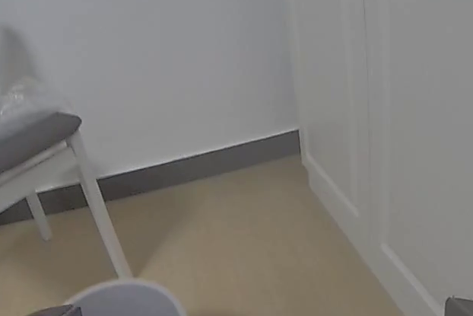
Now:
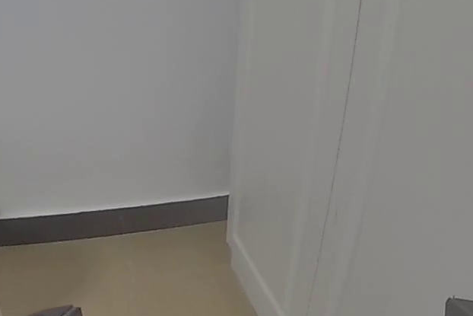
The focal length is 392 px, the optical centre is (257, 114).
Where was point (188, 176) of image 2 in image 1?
[262, 115]
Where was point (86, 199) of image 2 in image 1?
[177, 147]
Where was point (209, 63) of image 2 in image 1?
[264, 12]
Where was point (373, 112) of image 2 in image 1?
[383, 1]
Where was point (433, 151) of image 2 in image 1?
[425, 15]
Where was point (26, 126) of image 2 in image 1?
[118, 91]
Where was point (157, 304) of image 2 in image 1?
[249, 223]
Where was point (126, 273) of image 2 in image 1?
[219, 204]
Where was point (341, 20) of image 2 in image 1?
out of view
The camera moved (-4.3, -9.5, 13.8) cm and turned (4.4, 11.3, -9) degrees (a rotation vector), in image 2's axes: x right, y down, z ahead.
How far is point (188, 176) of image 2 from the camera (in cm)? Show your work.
In image 1: (262, 115)
Lens distortion: small
With the camera's turn undone = (262, 115) rotated by (-4.4, -11.3, 9) degrees = (181, 140)
Disparity in y = 140 - 176 = -36 px
Pixels from centre = 140 - 114 = 26 px
Depth = (focal length * move down - pixels from centre * move ahead) / disparity = (392 * (-9.5) - 26 * 13.8) / (-36) = (-3724 - 358.8) / (-36) = -4082.8 / (-36) = 113.4 cm
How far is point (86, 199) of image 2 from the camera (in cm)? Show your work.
In image 1: (177, 147)
Lens distortion: too large to triangulate
Depth by eye ~ 102.0 cm
